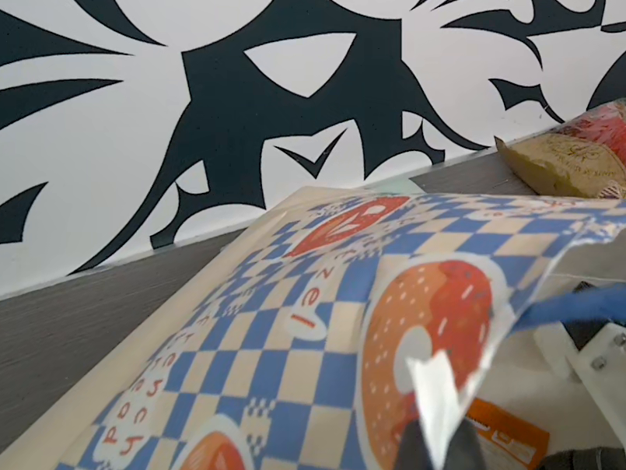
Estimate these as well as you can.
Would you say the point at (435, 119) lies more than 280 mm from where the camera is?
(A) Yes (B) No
A
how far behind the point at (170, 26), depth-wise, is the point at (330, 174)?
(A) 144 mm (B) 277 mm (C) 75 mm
A
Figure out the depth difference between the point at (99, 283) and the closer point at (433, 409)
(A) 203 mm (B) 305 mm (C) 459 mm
C
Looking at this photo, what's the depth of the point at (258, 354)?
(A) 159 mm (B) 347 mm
A
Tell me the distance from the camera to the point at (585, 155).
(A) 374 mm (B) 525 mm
B
